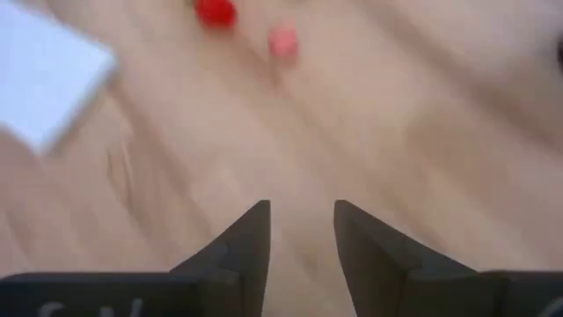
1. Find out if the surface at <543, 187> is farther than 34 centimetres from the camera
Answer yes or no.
No
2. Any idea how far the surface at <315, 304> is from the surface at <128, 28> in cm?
33.4 centimetres
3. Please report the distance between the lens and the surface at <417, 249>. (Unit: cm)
6.8 centimetres
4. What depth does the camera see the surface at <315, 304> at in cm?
22.6 centimetres
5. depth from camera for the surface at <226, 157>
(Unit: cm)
26.3 centimetres
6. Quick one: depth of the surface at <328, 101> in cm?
27.1 centimetres
